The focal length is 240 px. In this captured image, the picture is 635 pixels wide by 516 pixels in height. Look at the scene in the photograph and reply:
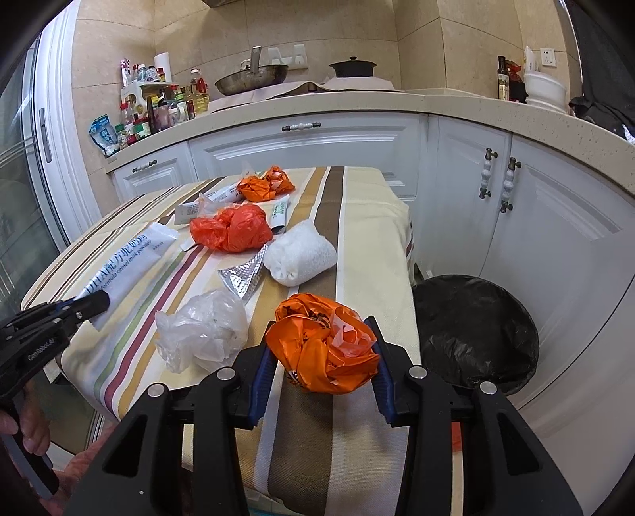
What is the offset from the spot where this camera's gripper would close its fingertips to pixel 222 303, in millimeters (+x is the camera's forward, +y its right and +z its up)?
(16, -64, 13)

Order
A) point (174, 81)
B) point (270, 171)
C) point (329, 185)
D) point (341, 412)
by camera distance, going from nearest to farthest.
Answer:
1. point (341, 412)
2. point (270, 171)
3. point (329, 185)
4. point (174, 81)

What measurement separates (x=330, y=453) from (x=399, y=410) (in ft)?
0.200

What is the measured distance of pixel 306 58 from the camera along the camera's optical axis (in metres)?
0.870

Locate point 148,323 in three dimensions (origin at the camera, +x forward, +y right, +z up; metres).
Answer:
(0.174, -0.153, -0.050)

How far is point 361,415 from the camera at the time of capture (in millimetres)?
111

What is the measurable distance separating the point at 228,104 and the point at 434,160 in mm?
754

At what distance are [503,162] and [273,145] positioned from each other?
0.645 meters

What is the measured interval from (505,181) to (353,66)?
30.25 inches

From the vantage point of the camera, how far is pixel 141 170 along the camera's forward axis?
655mm

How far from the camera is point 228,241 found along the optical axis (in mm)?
237

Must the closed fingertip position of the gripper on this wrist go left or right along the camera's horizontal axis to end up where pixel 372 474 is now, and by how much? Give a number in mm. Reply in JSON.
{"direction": "right", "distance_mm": 24}

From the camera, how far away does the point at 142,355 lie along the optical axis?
0.146 meters

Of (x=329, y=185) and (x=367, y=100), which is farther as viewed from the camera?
(x=367, y=100)

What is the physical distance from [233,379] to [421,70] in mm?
1201

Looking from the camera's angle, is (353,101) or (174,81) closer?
(353,101)

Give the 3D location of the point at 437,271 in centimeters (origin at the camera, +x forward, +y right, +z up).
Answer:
(80.1, 41.8, -1.6)

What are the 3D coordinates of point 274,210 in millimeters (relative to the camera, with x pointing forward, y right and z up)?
(305, -60, 72)

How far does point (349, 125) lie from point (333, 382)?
76.1 centimetres

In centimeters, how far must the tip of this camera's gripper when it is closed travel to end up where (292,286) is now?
6.8

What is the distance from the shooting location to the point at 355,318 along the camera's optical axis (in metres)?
0.101

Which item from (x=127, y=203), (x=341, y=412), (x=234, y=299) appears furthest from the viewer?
(x=127, y=203)

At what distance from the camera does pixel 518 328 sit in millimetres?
334

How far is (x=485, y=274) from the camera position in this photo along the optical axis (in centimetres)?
50.2

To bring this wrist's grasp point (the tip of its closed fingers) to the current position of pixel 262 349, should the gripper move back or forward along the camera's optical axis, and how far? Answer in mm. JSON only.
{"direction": "back", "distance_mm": 36}

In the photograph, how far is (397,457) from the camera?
0.089 meters

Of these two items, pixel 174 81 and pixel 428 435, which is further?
pixel 174 81
